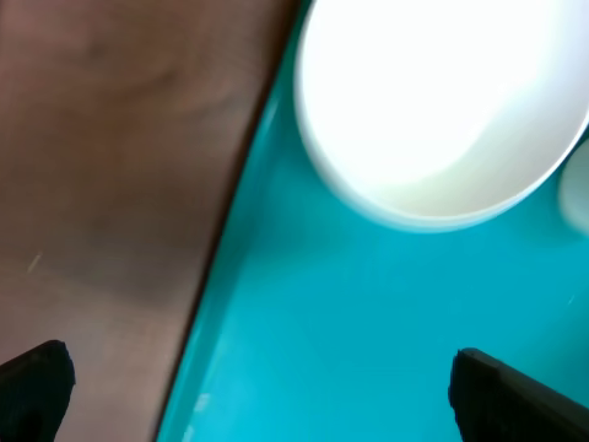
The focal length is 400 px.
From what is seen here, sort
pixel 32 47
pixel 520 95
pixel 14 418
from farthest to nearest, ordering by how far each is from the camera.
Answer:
pixel 520 95
pixel 32 47
pixel 14 418

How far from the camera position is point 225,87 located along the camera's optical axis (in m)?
0.186

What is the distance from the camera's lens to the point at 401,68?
188 millimetres

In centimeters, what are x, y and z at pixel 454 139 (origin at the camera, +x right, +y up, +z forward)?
(7.6, 3.9, 19.7)

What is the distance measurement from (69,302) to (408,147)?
19.2 centimetres

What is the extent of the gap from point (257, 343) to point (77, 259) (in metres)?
0.107

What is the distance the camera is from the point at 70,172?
0.605 ft

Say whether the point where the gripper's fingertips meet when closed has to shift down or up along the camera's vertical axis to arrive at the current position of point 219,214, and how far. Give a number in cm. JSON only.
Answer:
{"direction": "up", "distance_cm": 3.7}

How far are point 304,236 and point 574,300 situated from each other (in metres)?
0.173

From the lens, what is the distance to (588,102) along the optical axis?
0.542 feet

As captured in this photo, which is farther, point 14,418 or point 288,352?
point 288,352

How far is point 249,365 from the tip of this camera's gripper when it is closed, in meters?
0.145

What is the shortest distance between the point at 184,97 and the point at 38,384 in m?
0.141

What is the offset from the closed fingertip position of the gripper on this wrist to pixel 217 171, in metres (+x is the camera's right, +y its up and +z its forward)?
(-0.030, 0.059, 0.102)

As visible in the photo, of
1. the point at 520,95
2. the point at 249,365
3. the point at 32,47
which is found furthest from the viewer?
the point at 249,365

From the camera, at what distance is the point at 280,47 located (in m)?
0.185

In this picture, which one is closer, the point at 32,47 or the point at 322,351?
the point at 32,47

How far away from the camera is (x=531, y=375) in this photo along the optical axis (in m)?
0.266

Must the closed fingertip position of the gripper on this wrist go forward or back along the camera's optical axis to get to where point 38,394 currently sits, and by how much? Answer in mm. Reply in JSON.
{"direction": "back", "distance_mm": 17}

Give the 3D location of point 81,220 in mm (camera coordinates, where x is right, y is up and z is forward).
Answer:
(-107, 0, 192)

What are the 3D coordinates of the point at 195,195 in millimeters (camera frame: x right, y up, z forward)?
(-50, 13, 199)

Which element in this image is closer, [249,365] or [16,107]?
[16,107]

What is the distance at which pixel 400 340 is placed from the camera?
0.241 metres

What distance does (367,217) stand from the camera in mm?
214

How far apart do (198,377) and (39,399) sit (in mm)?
157

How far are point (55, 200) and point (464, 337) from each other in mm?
242

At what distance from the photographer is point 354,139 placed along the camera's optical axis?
0.193 meters
